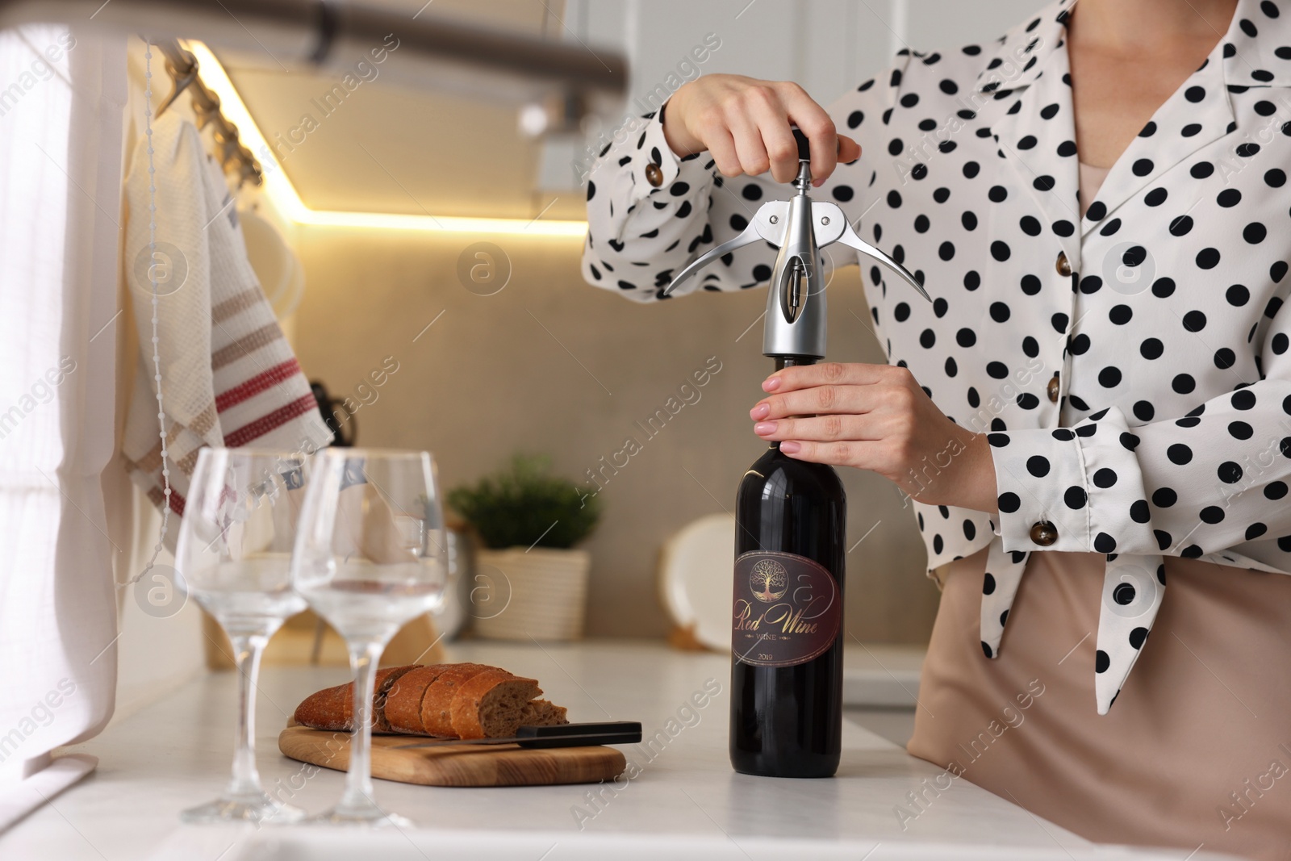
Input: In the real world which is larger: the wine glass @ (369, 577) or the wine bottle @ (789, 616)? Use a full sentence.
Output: Judging true size, the larger of the wine glass @ (369, 577) and the wine bottle @ (789, 616) is the wine bottle.
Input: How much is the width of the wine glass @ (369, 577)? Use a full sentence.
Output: A grasp on the wine glass @ (369, 577) requires a jaw opening of about 3.4in.
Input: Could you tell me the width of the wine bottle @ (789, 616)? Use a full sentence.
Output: The wine bottle @ (789, 616) is roughly 2.9in across.
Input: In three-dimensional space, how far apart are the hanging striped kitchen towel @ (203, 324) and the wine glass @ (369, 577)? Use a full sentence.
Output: The vector from the hanging striped kitchen towel @ (203, 324) to the wine glass @ (369, 577) has a length of 23.3in.
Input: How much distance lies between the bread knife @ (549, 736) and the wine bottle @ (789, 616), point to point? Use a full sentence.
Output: Taking depth into account, the bread knife @ (549, 736) and the wine bottle @ (789, 616) are 7.5in apart.
